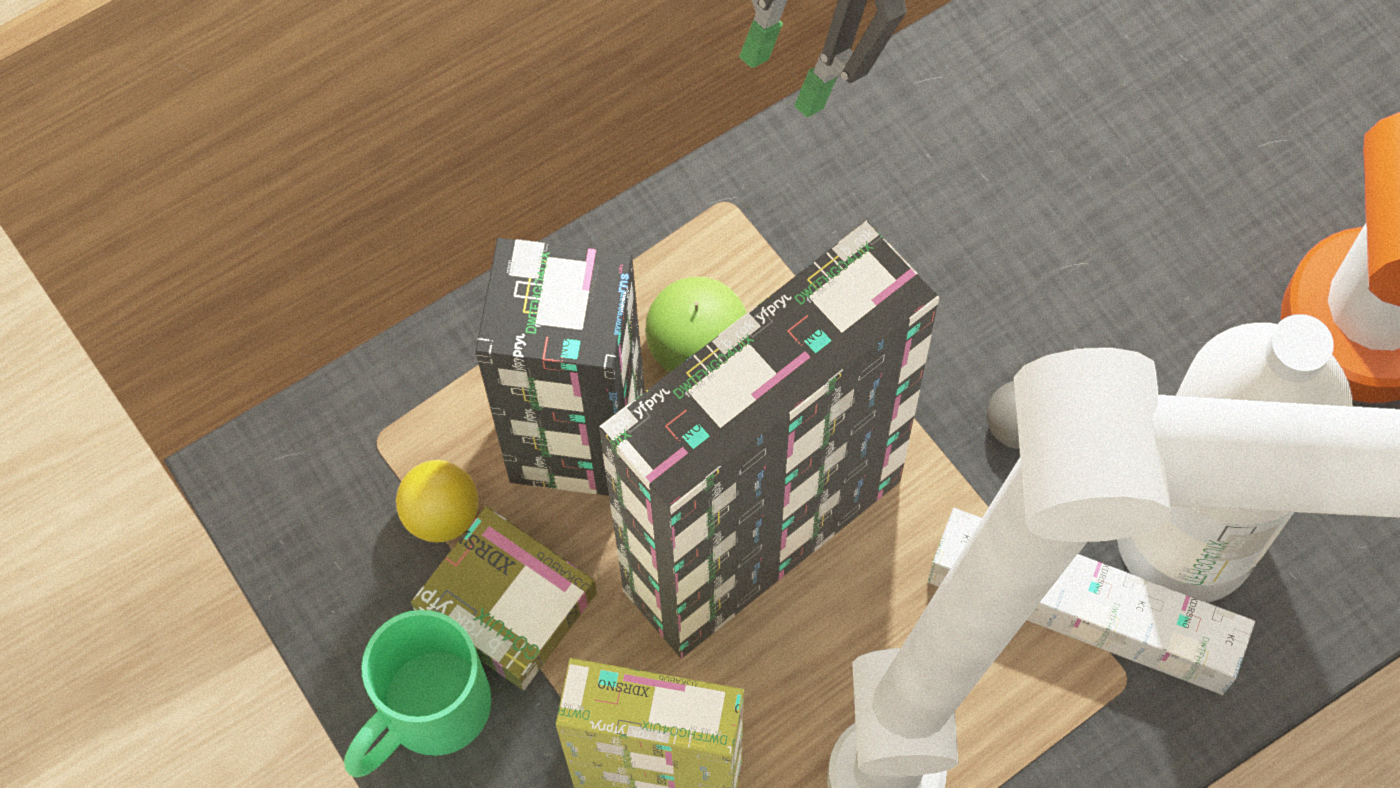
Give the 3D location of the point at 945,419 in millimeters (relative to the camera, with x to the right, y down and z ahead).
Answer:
(155, 16, 1479)

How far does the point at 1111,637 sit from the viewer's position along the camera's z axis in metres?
1.394

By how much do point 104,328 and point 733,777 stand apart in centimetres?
59.5

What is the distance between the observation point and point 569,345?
1264mm

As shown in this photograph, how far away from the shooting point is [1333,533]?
1.448 m

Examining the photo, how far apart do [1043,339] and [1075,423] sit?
2.210ft

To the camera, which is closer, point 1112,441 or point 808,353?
point 1112,441

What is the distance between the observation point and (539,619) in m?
1.402

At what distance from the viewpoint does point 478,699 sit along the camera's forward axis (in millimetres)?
1362

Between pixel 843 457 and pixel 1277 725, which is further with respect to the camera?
pixel 1277 725

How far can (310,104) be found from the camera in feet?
5.021

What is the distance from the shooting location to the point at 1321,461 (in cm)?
85.0

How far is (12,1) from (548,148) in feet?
3.558

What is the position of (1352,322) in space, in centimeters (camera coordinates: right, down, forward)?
(40.3, -4.4, 144.1)

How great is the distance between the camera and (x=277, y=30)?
1437mm

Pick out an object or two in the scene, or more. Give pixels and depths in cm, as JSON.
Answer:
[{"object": "box", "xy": [1127, 616], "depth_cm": 138.6}, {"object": "ball", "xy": [437, 501], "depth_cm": 140.9}]

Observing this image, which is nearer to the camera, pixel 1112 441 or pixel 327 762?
pixel 1112 441

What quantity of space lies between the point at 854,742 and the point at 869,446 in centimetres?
17.7
